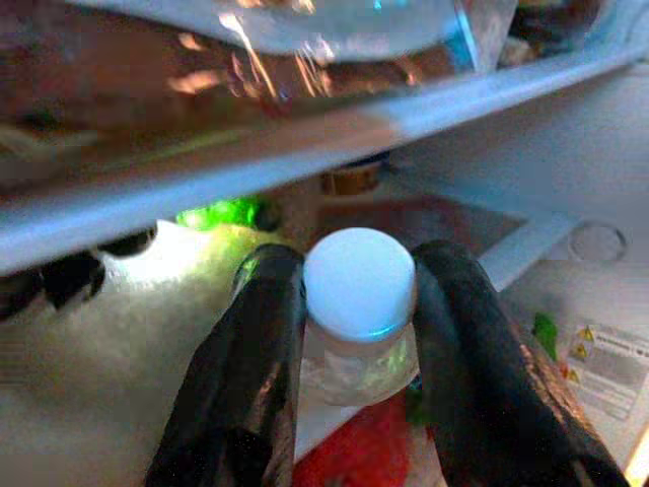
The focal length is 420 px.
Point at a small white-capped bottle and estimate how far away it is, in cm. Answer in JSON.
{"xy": [341, 362], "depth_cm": 10.9}
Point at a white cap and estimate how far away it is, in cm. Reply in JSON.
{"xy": [359, 271], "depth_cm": 9.4}
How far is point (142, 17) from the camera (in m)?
0.082
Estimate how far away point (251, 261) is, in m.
0.096
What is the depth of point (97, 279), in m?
0.330
